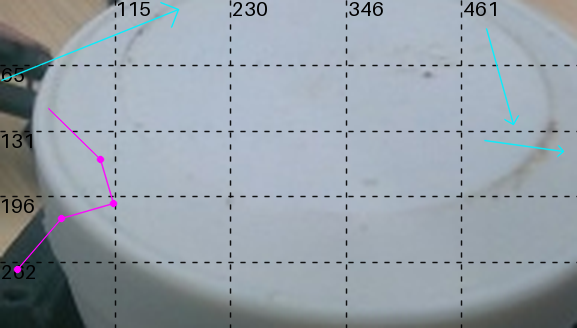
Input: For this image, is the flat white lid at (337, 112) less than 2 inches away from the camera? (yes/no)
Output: No
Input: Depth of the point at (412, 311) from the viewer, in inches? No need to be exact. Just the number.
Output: 2
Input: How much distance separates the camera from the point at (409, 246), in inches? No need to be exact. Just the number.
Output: 2
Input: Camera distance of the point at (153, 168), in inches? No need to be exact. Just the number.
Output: 2
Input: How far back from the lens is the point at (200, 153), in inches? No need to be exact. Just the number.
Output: 2
